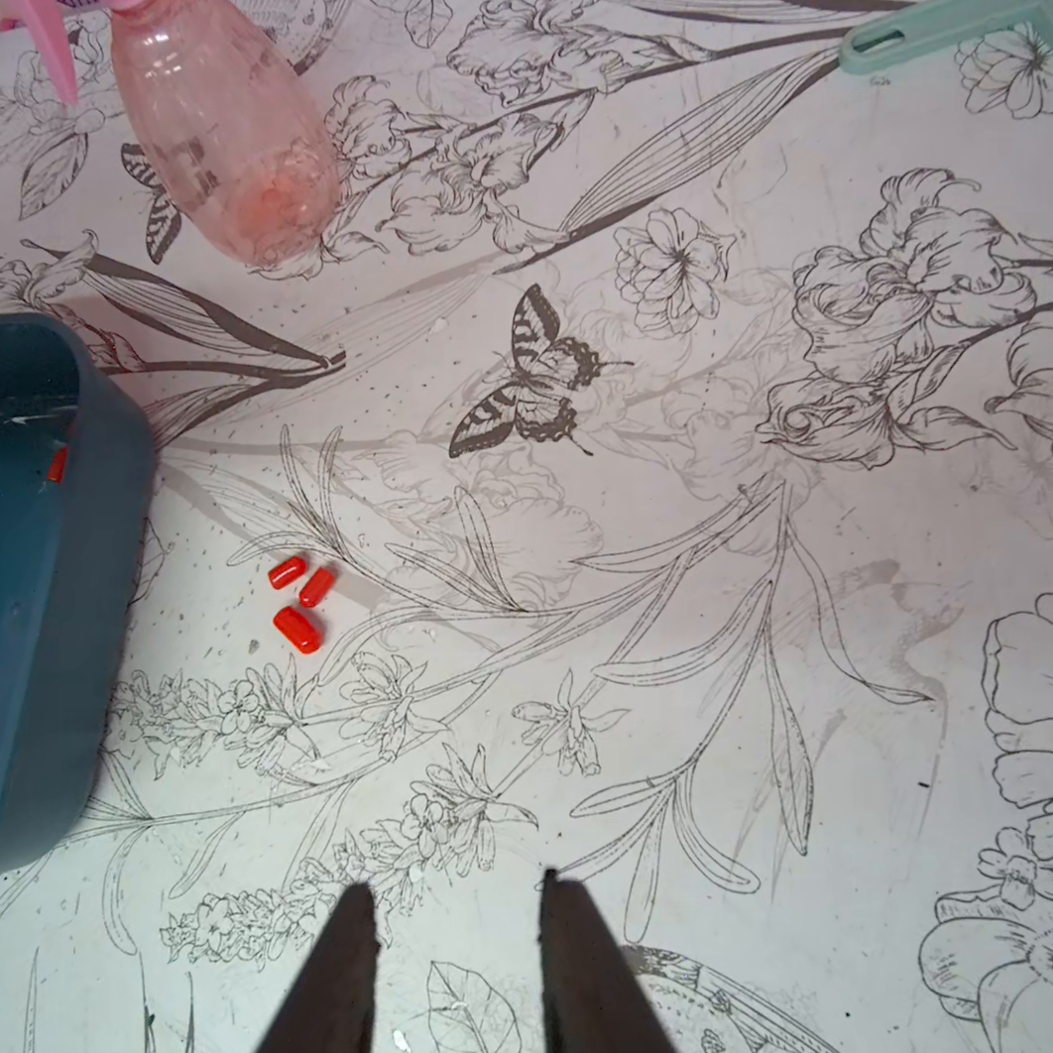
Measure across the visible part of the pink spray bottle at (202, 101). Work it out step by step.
Actual span ≈ 7.6 cm
Edges: (136, 134), (285, 60)
Span in the image = √((285 - 136)² + (134 - 60)²) = 166 px
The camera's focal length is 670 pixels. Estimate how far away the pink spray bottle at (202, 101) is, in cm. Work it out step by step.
Distance from the camera = focal length · actual span / span in the image = 670 · 7.6 / 166 = 30.7 cm
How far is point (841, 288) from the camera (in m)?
0.29
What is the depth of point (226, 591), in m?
0.33
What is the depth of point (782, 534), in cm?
27.5
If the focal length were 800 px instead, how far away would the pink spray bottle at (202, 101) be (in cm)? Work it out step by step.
Distance from the camera = focal length · actual span / span in the image = 800 · 7.6 / 166 = 36.6 cm
